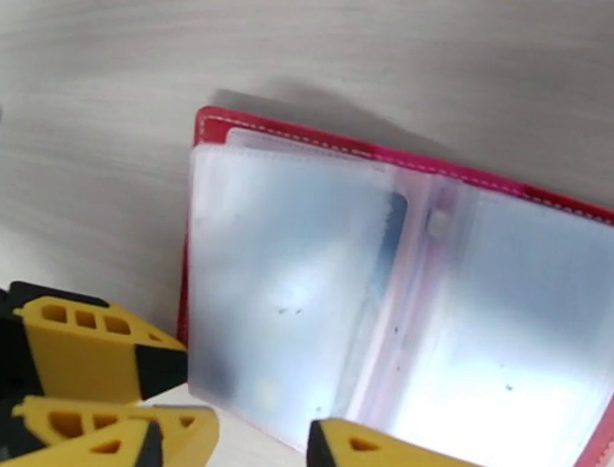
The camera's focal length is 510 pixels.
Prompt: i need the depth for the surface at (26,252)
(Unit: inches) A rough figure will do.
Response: roughly 9 inches

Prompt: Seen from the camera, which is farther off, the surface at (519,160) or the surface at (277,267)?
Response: the surface at (277,267)

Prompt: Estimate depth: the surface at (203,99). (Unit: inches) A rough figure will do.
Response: roughly 6 inches

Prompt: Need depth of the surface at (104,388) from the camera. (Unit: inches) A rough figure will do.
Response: roughly 6 inches

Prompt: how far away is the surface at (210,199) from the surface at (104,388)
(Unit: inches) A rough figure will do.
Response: roughly 3 inches

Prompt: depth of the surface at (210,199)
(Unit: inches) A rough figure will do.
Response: roughly 6 inches

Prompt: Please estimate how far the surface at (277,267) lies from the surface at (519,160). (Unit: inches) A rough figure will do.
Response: roughly 3 inches

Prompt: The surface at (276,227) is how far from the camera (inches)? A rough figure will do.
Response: roughly 6 inches

